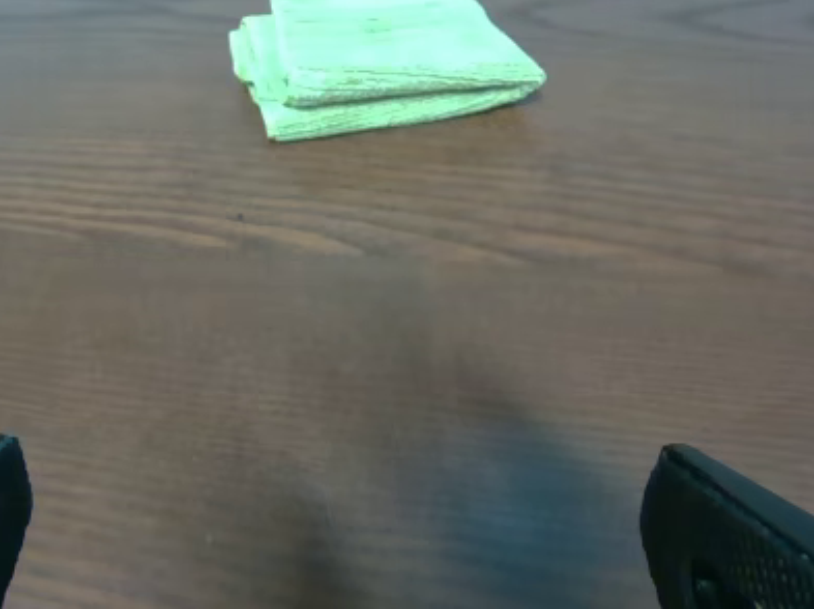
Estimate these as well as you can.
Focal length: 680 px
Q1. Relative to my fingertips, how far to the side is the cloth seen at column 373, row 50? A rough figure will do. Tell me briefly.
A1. About 25 mm right.

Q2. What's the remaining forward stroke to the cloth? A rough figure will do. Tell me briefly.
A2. It's 314 mm.

